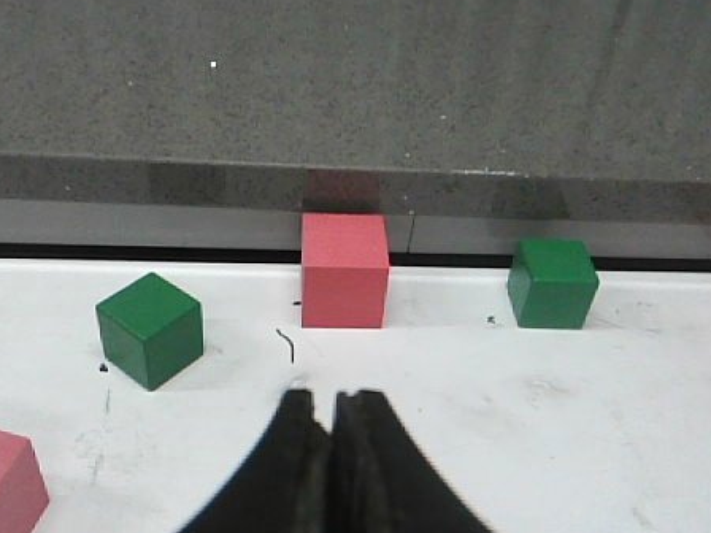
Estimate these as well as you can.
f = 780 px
Work out how far pixel (357, 475) is from the camera's viewpoint. Roughly is fine. Answer in a sentence.
Its depth is about 98 millimeters.

Give me the range from the camera to pixel (288, 126). Roughly is fine. Answer in a sentence.
That's 594 millimeters.

Please report the distance between the lens and pixel (26, 76). Roughly is fine. Tell me briefly.
Roughly 618 millimeters.

Depth check: which is nearer the camera, pixel (430, 69) or pixel (621, 432)? Answer in a sentence.
Pixel (621, 432) is nearer the lens.

Estimate, in the real 3D scene, the distance from pixel (288, 126) to pixel (430, 69). Roughly is fine. Tell me briefly.
Around 167 millimeters, point to point.

What's the distance from my viewpoint to pixel (465, 165)? Roughly is fine. Tell me briefly.
Depth: 572 millimeters.

Estimate, in the real 3D scene, the distance from pixel (26, 76) to pixel (441, 387). Roughly is fine. Tell me briefly.
Straight line: 405 millimeters.

